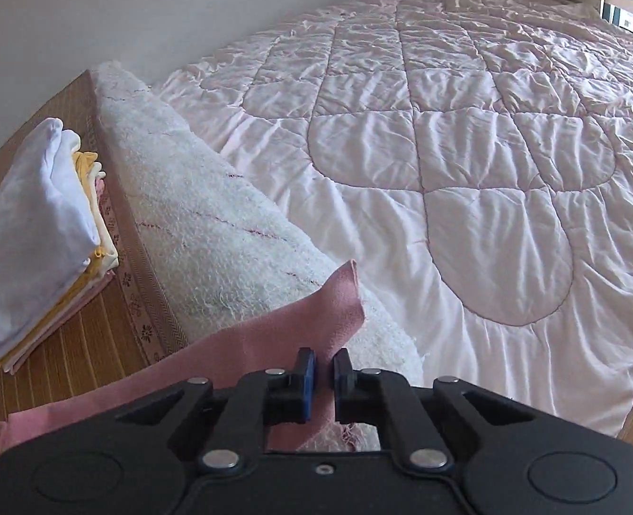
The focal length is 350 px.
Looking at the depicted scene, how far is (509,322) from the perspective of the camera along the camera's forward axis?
0.42 meters

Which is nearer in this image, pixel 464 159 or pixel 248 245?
pixel 248 245

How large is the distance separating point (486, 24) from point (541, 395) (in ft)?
4.51

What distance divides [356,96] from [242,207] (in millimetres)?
688

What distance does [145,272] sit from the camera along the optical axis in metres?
0.27

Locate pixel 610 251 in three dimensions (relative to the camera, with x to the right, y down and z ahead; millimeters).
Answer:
(471, -18, 425)

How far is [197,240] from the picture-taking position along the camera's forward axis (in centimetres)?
27.1

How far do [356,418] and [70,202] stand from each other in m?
0.25

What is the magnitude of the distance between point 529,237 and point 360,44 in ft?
3.28

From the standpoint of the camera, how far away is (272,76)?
1071 mm

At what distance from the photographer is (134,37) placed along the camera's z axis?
3.708 ft

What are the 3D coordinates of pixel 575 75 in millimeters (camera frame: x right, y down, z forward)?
(776, -566, 749)

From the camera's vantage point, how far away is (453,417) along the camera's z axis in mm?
72

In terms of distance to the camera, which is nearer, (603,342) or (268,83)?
(603,342)

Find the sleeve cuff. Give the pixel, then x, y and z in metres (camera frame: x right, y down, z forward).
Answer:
(331, 304), at (0.006, 0.020, 0.148)

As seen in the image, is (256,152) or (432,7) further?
(432,7)

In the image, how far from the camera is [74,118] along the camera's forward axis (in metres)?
0.67

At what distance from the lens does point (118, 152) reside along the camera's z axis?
1.372 ft
